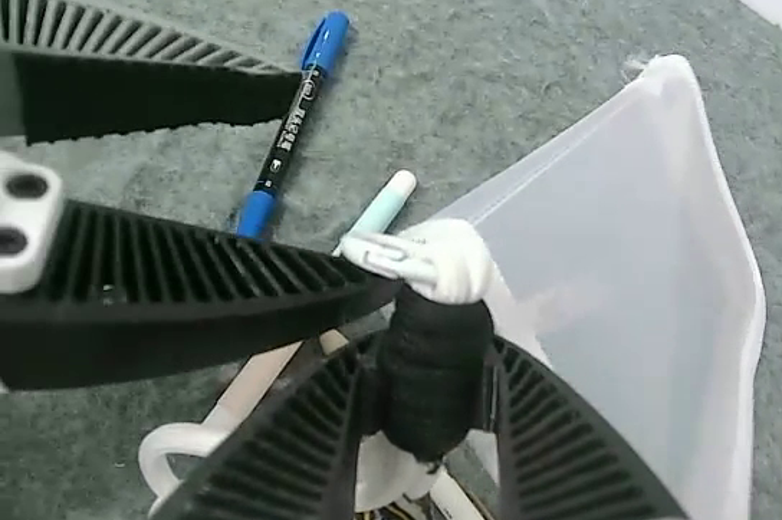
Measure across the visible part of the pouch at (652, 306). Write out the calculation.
Real span ≈ 17.7 cm
Edges: (560, 135), (750, 488)
Span in pixels = √((750 - 560)² + (488 - 135)²) = 401 px
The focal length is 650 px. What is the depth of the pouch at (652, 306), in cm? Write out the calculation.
Distance from the camera = focal length · real span / span in pixels = 650 · 17.7 / 401 = 28.7 cm
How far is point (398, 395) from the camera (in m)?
0.12
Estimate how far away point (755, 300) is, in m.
0.31
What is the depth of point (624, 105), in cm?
34.6
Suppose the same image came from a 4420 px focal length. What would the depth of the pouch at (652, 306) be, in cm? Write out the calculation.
Distance from the camera = focal length · real span / span in pixels = 4420 · 17.7 / 401 = 195.1 cm
